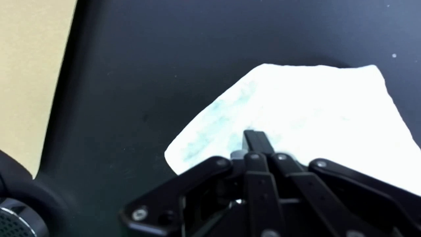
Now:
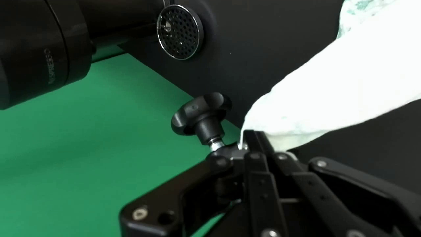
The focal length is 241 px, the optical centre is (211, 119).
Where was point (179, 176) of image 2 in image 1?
on the gripper
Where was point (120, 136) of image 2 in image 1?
out of view
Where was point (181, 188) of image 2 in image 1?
on the gripper
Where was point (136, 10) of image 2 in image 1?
out of view
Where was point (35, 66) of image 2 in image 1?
out of view
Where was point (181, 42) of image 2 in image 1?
out of view
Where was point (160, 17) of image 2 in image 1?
out of view
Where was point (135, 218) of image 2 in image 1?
on the gripper
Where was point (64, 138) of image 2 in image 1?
out of view
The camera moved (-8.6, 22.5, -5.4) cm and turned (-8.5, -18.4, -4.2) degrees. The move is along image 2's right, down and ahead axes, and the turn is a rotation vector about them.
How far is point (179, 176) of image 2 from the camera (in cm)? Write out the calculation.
In image 1: it moves with the camera, so can't triangulate
Depth by eye ≈ 10.9 cm
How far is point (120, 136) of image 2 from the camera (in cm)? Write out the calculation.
In image 1: out of view, so can't triangulate
Depth by eye ≈ 60.8 cm
